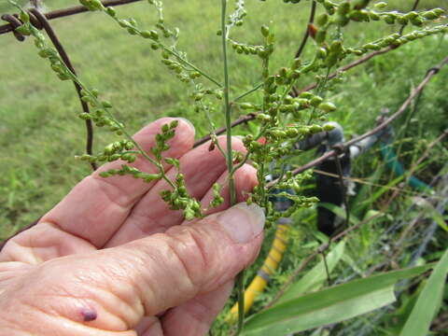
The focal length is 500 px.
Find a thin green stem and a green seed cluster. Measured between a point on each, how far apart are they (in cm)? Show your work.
Thin green stem: pixel (172, 53), depth: about 16.8 cm
Green seed cluster: pixel (113, 153), depth: about 16.6 cm
Difference in the image plane: about 3.9 cm
Depth difference = 16.8 - 16.6 = 0.2 cm
Distance = sqrt(difference in the image plane^2 + depth difference^2) = sqrt(3.9^2 + 0.2^2) = 3.9 cm
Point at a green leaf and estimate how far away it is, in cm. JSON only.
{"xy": [315, 275], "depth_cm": 27.9}
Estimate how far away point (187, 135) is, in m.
0.231
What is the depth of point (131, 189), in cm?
24.5
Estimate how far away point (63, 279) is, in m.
0.164
